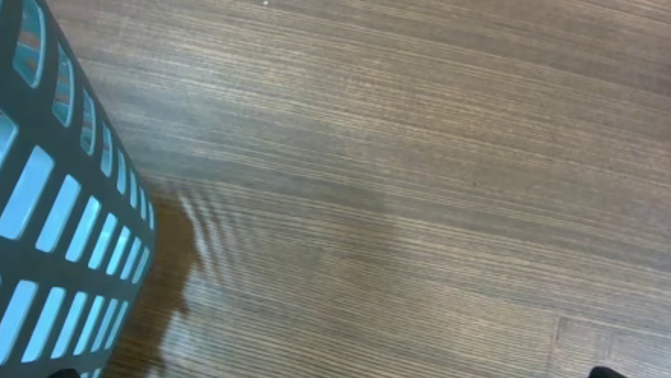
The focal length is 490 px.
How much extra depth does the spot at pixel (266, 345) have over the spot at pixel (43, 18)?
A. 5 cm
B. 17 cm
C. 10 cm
B.

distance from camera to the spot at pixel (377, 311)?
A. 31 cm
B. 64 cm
A.

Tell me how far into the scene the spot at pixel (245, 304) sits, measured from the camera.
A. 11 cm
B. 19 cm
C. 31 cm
C.

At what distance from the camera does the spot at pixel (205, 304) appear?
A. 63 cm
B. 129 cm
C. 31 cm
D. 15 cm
C.

